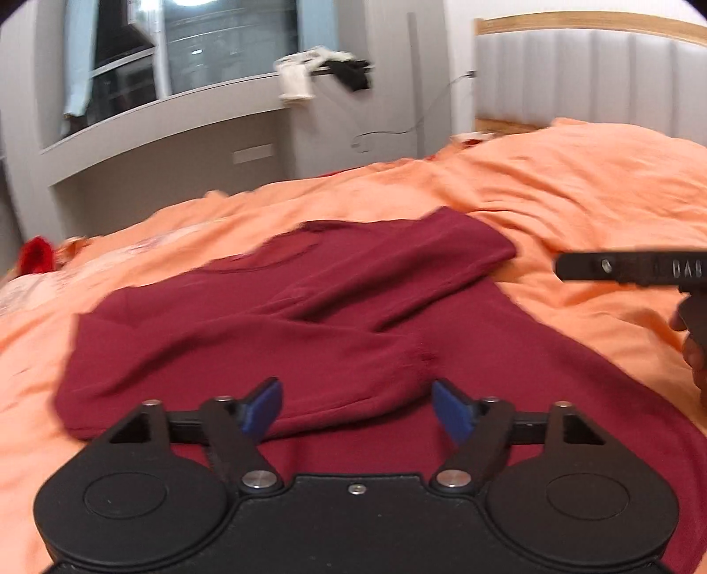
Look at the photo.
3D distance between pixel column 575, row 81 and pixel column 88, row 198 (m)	2.6
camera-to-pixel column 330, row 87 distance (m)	1.4
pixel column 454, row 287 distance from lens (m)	0.3
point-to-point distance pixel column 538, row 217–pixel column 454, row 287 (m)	0.2
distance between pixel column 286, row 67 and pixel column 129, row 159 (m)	1.1
